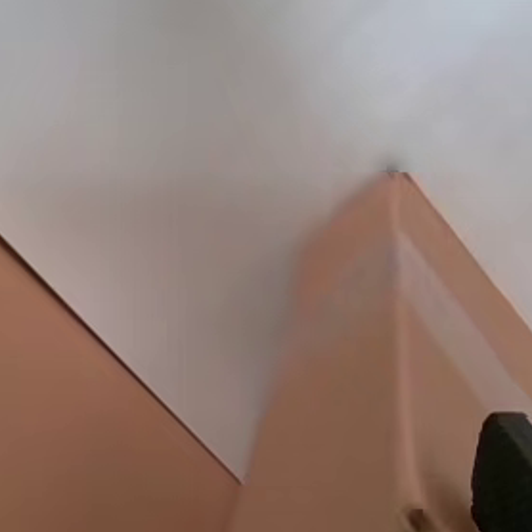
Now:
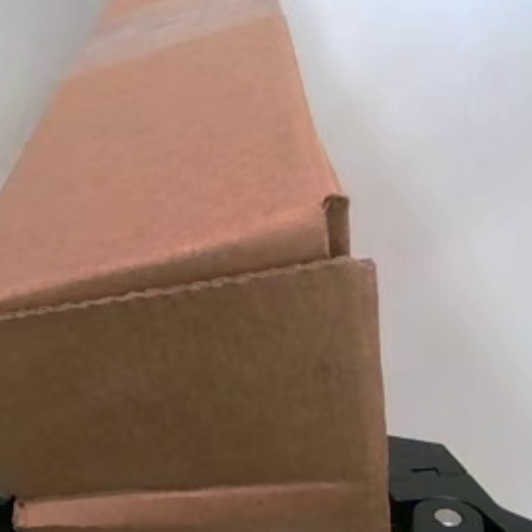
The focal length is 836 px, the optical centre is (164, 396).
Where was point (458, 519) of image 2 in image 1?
on the gripper
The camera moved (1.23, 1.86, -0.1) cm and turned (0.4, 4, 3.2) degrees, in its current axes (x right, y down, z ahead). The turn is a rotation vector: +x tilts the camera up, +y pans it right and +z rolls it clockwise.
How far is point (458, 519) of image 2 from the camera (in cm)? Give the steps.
Same point in image 1: it moves with the camera, so can't triangulate
Depth ≈ 12.4 cm
